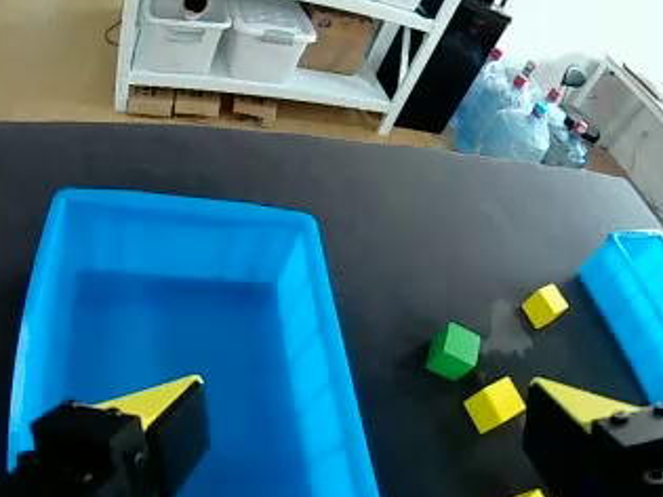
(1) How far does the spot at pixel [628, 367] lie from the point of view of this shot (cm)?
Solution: Roughly 41.5 cm.
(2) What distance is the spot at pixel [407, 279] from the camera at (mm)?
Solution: Roughly 386 mm.
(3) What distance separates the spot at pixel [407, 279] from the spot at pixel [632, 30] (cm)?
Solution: It comes to 312.6 cm.
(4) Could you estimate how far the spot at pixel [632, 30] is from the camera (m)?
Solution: The spot at pixel [632, 30] sits about 2.260 m away.
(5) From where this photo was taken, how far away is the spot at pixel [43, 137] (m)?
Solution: It's roughly 0.329 m from the lens.
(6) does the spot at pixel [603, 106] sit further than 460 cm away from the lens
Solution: No
